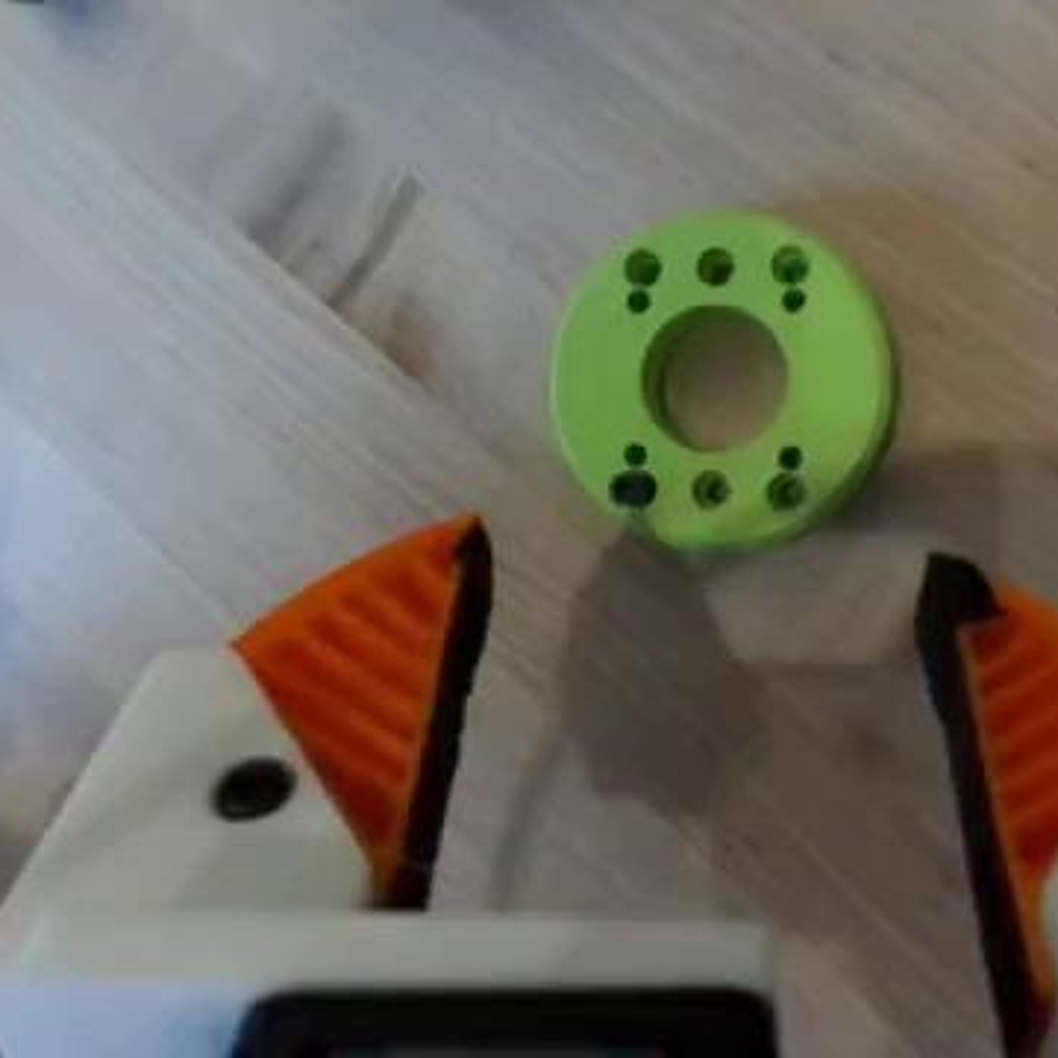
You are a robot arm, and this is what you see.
Grasp planning: width of the green disc?
(A) 0.087 metres (B) 0.043 metres
Answer: A
Where along the depth axis is the green disc, counting from the camera?
(A) 0.045 metres (B) 0.278 metres (C) 0.152 metres (D) 0.083 metres
Answer: B
